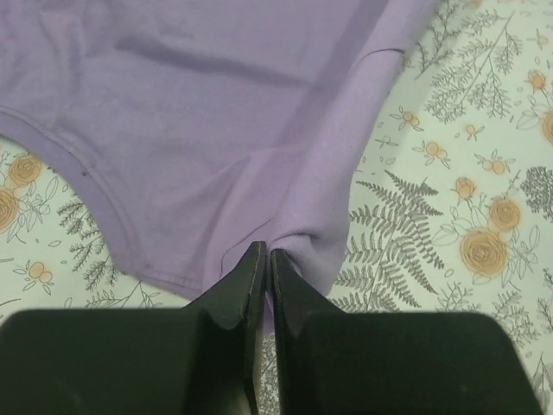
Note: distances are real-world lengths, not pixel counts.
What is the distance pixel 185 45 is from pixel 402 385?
0.993ft

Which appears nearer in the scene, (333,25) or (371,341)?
(371,341)

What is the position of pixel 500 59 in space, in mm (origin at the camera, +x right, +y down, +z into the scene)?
(224, -147, 324)

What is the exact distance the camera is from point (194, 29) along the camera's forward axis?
0.28m

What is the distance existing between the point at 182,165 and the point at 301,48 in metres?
0.14

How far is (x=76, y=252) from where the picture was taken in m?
0.27

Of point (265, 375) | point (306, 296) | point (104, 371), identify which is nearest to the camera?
point (104, 371)

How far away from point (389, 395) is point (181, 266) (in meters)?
0.24

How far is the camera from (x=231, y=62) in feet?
0.91

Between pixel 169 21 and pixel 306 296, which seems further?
pixel 169 21

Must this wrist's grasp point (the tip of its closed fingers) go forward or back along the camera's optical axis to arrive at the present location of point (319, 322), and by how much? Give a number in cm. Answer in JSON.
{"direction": "back", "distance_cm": 11.6}

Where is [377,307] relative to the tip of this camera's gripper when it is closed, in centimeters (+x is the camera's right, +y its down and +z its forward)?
(8.3, 5.6, 10.8)

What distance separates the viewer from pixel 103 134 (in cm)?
27.5

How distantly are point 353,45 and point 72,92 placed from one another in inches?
9.42

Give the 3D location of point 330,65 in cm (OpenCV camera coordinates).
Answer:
(5.0, -12.0, 27.8)

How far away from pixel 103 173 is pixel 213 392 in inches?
10.43

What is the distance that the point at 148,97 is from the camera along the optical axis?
27.9 centimetres

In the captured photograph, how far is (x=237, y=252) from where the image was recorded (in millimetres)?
249

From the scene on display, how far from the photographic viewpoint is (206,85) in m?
0.28

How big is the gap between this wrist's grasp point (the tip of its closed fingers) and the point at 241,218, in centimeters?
10.9

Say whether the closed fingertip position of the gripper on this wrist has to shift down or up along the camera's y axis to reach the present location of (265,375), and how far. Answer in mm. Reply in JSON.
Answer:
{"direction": "down", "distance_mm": 101}

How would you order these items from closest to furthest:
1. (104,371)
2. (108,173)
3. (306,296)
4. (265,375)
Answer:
(104,371) → (306,296) → (265,375) → (108,173)

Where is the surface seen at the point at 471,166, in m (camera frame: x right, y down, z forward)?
(0.176, -0.039, 0.293)

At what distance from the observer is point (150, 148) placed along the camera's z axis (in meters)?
0.27

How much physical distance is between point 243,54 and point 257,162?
0.09 meters

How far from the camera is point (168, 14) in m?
0.28

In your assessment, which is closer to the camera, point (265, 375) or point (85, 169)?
point (265, 375)
